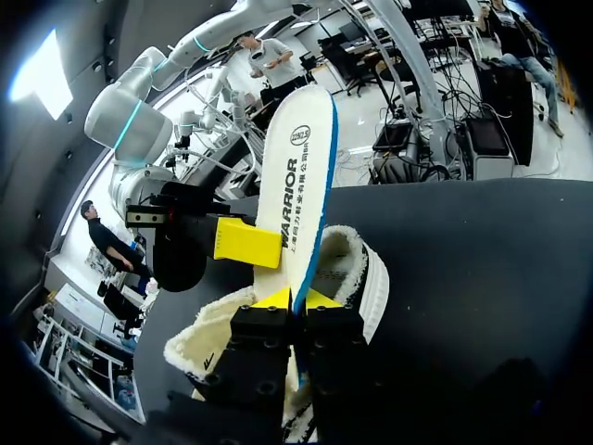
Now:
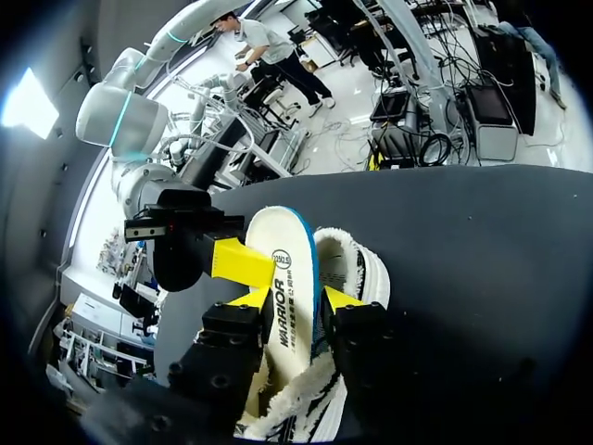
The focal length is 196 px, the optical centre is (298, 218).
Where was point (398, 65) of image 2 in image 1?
[404, 97]
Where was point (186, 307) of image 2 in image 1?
[178, 308]
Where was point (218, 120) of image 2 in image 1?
[224, 135]
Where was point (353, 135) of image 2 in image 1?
[355, 164]
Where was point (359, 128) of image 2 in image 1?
[360, 157]
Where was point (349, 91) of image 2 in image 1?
[354, 121]
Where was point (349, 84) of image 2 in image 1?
[354, 114]
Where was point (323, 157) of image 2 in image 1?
hidden
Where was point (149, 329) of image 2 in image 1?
[131, 331]
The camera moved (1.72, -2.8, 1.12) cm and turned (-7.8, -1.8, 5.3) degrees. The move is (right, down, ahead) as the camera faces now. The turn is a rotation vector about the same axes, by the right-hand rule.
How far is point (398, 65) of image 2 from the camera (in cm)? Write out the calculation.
Same point in image 1: (404, 97)
Lens distortion: too large to triangulate
Depth by eye ≈ 64.1 cm
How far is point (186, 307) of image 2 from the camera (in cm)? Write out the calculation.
Same point in image 1: (178, 308)
Lens distortion: too large to triangulate
Depth by eye ≈ 35.9 cm
